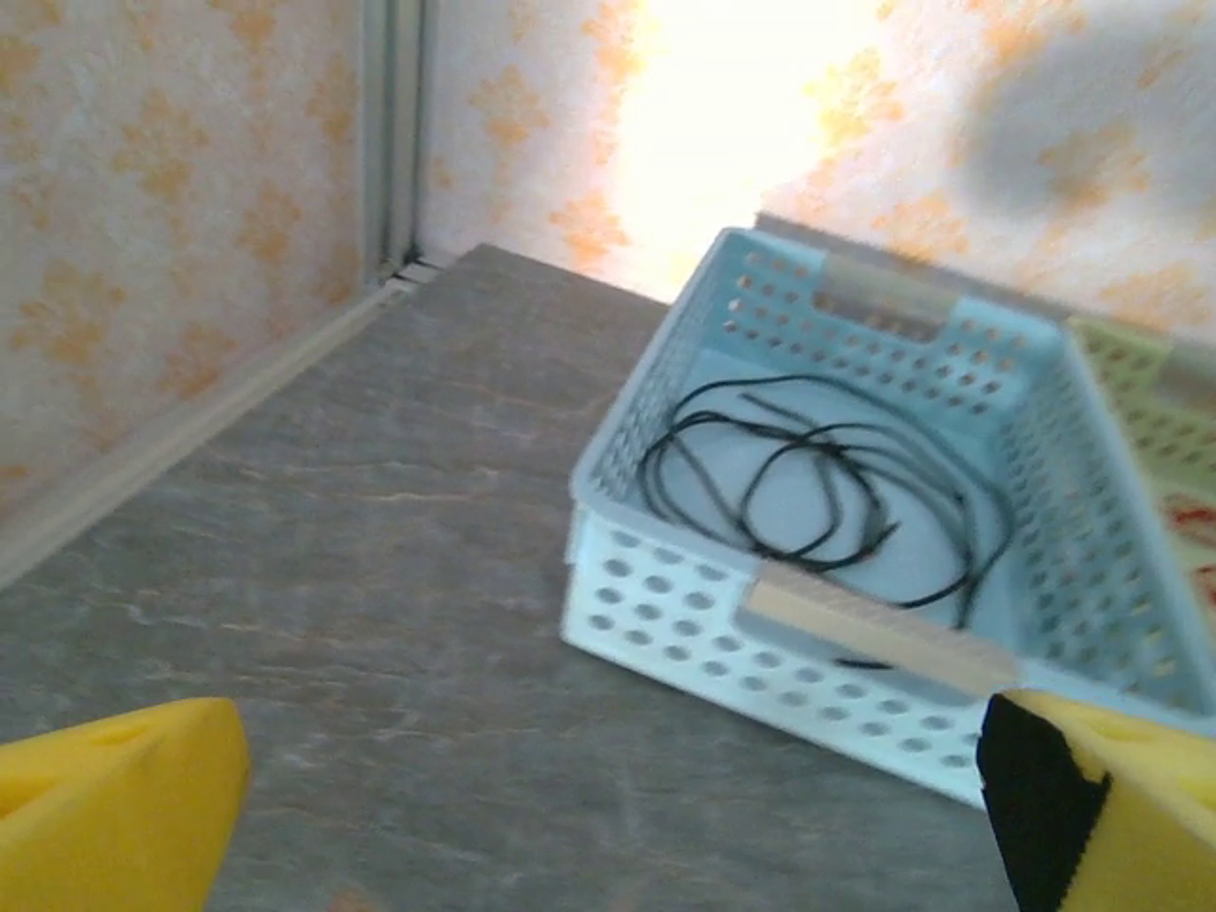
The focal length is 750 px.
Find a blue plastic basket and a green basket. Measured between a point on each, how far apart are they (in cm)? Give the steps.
Blue plastic basket: pixel (1078, 618), depth ≈ 30.2 cm
Green basket: pixel (1159, 380), depth ≈ 45.1 cm
Difference across the image ≈ 18.4 cm
Depth difference = 45.1 − 30.2 = 14.9 cm
Total distance = √(difference across the image² + depth difference²) = √(18.4² + 14.9²) = 23.7 cm
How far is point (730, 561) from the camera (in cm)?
22.6
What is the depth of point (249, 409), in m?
0.366
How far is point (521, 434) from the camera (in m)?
0.392
